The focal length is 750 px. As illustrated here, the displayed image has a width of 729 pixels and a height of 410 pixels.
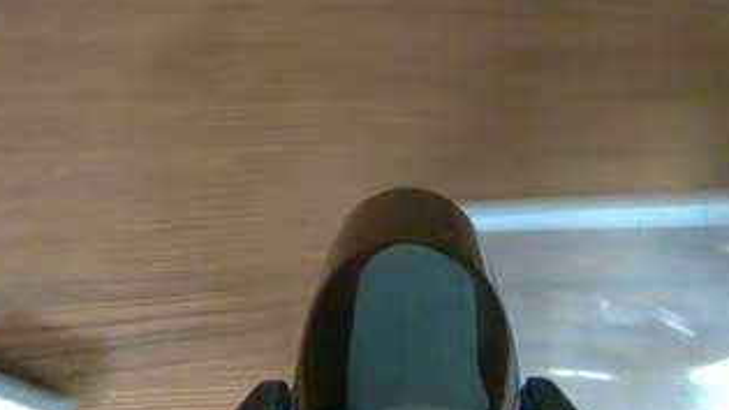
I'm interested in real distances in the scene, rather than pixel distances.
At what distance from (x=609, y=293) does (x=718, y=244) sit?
6.0 centimetres

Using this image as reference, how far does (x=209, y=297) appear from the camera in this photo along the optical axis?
338 millimetres

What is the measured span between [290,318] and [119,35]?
0.470ft

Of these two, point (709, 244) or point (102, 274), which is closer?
point (102, 274)

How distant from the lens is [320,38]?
332mm

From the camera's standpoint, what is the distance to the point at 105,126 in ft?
1.07

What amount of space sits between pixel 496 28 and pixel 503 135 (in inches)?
1.94

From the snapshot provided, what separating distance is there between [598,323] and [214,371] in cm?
17.8

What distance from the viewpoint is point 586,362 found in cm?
35.6

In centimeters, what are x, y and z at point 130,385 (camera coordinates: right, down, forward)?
(-10.0, 7.7, 33.8)

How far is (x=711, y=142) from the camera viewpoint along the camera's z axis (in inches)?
13.93

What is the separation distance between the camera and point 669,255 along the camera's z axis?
0.36 metres

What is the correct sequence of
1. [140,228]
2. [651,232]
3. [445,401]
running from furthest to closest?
[651,232] > [140,228] > [445,401]

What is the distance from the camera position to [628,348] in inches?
14.08

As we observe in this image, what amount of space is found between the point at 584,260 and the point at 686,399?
0.09 m

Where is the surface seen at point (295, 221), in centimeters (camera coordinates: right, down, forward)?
(-3.0, 0.7, 33.8)

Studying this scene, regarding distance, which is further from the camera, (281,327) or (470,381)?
(281,327)

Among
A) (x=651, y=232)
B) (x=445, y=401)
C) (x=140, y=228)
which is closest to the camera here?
(x=445, y=401)

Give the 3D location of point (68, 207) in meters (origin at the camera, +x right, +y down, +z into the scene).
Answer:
(-0.125, 0.000, 0.329)

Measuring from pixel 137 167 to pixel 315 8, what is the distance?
104mm

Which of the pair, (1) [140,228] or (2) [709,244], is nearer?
(1) [140,228]

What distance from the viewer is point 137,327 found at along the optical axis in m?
0.34

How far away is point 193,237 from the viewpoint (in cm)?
33.5
